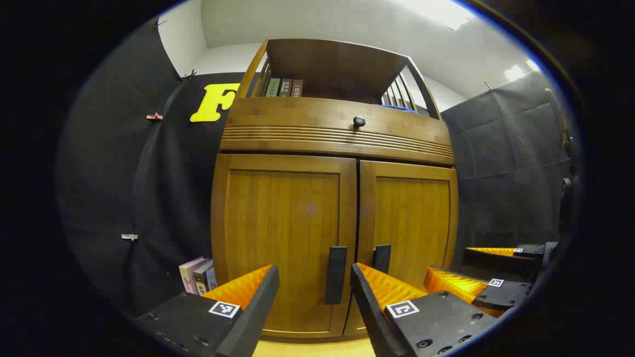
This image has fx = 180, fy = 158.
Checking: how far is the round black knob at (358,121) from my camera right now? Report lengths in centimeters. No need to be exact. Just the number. 33
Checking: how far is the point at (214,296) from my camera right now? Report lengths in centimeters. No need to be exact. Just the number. 8
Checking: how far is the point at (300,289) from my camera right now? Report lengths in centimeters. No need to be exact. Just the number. 28
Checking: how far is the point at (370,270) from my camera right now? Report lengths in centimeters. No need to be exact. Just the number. 13
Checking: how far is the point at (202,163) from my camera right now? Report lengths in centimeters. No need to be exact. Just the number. 68
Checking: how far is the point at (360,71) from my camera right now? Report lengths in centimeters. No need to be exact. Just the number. 64
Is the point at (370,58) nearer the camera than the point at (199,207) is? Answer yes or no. Yes.
